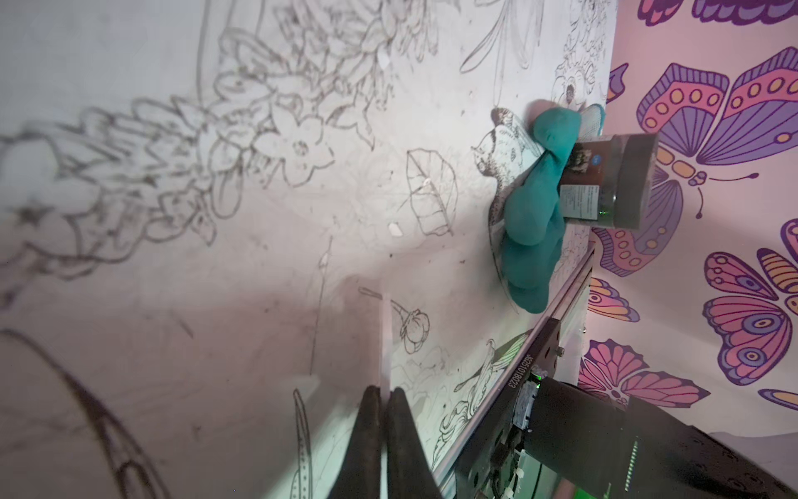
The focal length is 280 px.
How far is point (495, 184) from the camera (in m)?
0.167
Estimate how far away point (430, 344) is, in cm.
14.4
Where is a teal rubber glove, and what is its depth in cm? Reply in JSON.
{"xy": [533, 219], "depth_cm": 16.2}
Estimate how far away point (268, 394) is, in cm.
8.4
